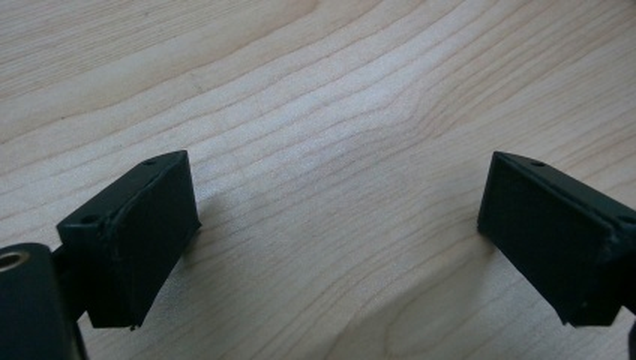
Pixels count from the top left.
- How far off is the point at [618, 231] from the point at [455, 330], in mm?
- 51 millimetres
- Report the depth value at the point at [455, 330]. Report lengths in mm.
- 93 millimetres
- Tell me which of the point at [258, 116] and the point at [260, 276] is more distant from the lens.
- the point at [258, 116]
- Judging from the image, how far is the point at [320, 215] from the point at [405, 116], in mm?
- 49 millimetres
